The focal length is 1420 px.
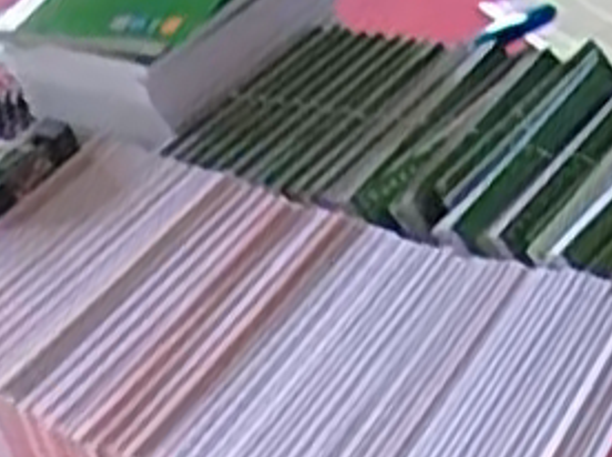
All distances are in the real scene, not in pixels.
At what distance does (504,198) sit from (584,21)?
27.8 cm

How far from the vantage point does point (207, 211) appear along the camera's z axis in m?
0.532

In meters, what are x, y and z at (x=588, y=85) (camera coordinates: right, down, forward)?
(0.120, -0.061, 0.597)

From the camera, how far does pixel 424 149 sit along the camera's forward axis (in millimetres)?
570

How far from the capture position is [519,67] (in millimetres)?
614

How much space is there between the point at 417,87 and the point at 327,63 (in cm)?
4.9

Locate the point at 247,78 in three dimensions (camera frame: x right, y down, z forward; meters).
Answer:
(-0.026, -0.066, 0.630)

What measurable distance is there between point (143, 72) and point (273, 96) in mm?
62

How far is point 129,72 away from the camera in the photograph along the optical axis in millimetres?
594

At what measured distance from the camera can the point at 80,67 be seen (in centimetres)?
60.7

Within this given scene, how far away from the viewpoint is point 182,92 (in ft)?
1.975

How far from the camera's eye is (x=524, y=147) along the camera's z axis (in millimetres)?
558

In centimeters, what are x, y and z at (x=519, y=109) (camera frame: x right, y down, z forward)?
(8.7, -4.8, 57.6)

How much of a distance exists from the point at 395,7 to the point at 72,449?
0.462 meters

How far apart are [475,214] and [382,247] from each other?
1.95 inches

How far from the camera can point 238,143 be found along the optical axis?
60.2cm

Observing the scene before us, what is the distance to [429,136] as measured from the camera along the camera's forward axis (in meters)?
0.580
